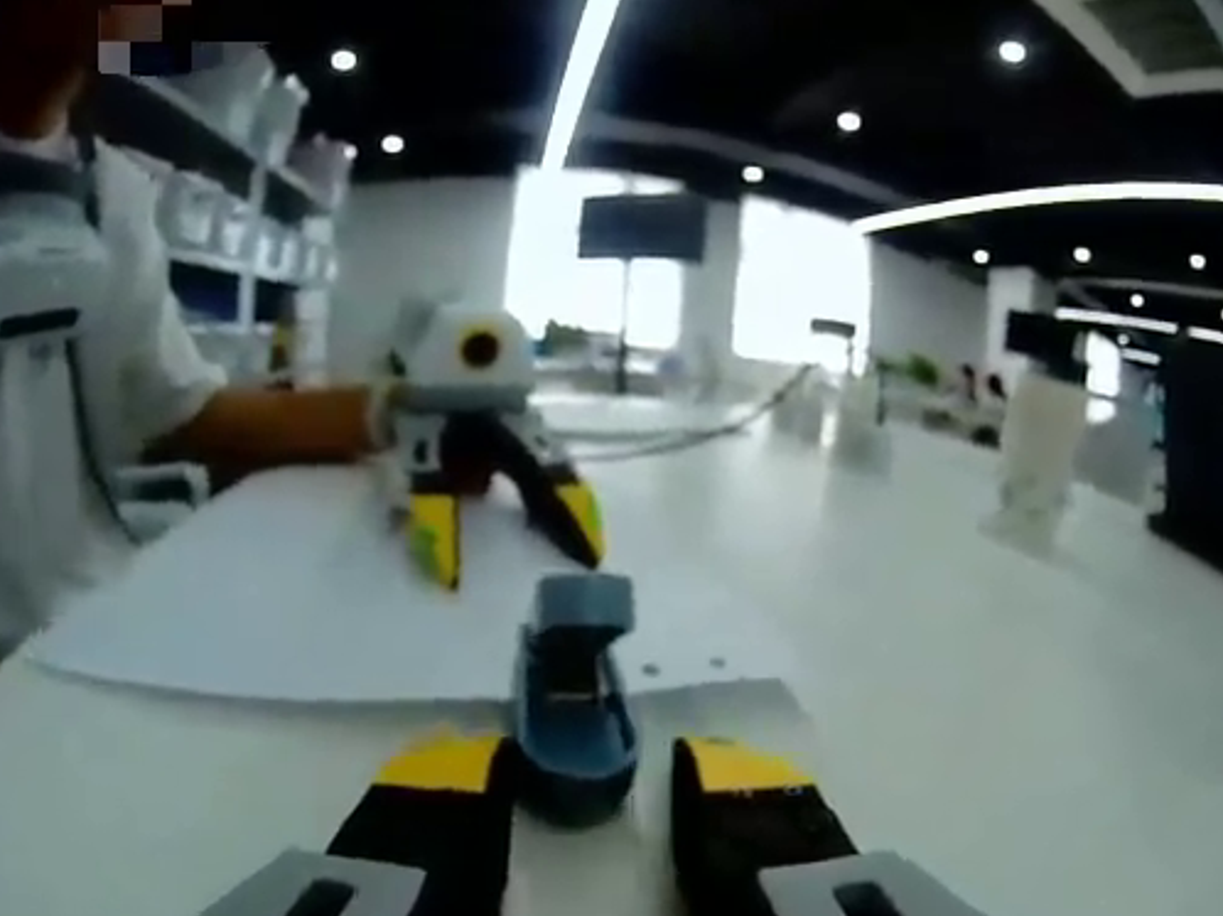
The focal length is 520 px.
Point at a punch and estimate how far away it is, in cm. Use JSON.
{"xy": [578, 679], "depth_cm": 11.7}
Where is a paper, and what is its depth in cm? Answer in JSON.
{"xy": [308, 607], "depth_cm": 19.4}
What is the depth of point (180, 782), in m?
0.094
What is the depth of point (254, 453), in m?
0.402
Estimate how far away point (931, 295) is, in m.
4.726
